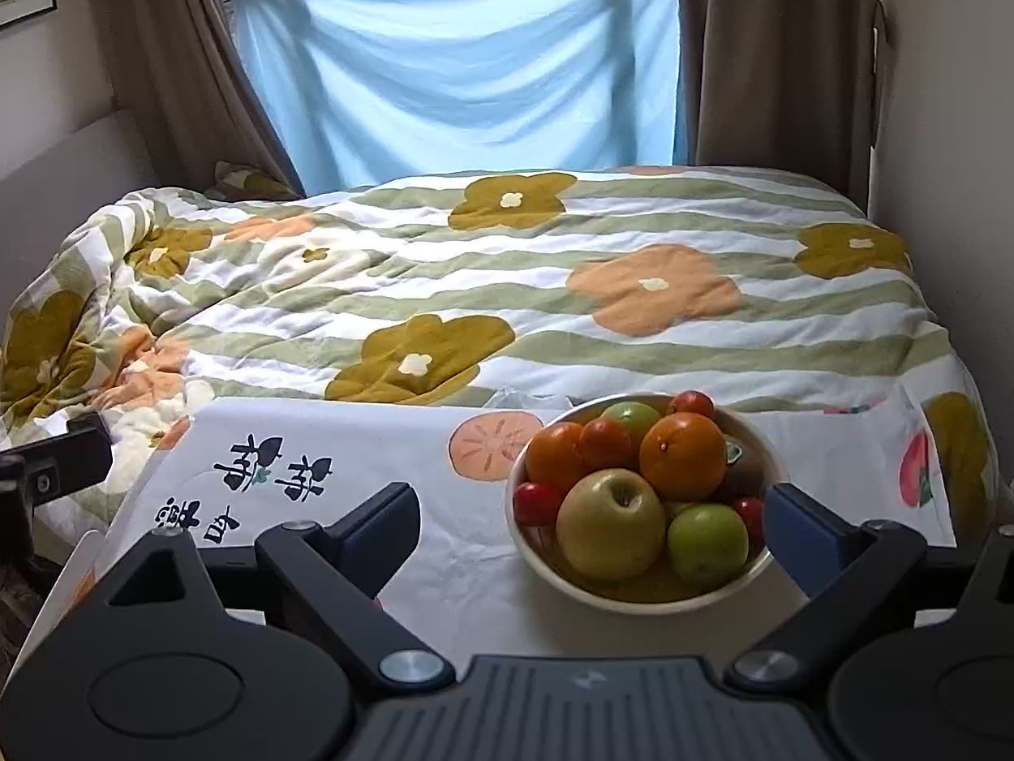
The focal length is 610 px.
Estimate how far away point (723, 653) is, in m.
0.341
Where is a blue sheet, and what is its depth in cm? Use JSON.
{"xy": [458, 69], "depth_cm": 156.7}
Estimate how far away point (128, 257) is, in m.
1.101
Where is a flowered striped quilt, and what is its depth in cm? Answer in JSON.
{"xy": [539, 280], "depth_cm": 106.6}
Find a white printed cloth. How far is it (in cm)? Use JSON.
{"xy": [450, 564], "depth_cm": 41.0}
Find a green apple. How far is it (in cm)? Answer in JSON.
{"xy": [707, 543], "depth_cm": 35.7}
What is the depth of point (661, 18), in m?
1.479
